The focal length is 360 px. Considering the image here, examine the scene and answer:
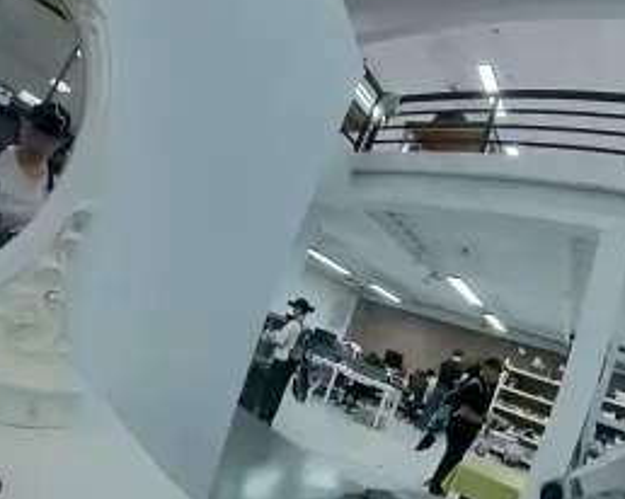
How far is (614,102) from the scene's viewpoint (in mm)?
2471

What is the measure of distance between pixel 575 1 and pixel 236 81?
13.356ft

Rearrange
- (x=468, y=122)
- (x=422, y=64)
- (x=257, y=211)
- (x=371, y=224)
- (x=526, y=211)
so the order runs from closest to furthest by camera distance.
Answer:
(x=257, y=211) → (x=526, y=211) → (x=468, y=122) → (x=371, y=224) → (x=422, y=64)

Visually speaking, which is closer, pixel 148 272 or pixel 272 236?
pixel 148 272

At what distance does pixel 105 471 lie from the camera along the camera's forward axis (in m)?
0.52

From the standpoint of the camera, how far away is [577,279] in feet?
10.27

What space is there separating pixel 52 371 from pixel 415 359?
4.93 meters

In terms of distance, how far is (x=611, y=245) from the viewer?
1976 mm

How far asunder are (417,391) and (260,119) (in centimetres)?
473.5

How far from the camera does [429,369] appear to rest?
4.80 m

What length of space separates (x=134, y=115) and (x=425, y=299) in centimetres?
476.4

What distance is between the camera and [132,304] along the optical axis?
81.2cm

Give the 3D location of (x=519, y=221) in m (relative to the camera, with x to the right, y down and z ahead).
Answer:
(1.631, -0.265, 2.650)

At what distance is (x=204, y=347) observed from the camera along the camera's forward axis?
98.4cm

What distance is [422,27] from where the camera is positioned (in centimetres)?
406.4

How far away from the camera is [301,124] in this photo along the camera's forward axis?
1131mm

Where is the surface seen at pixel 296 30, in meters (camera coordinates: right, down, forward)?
(-0.058, -0.653, 1.041)

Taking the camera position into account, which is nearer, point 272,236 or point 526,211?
point 272,236

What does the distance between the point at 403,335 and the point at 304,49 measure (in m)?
4.55

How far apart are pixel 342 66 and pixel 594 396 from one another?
230.6cm

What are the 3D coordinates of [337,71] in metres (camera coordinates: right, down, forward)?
(0.076, -0.609, 1.214)

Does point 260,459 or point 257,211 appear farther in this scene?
point 260,459

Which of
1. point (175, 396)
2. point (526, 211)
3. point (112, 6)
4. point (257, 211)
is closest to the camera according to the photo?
point (112, 6)
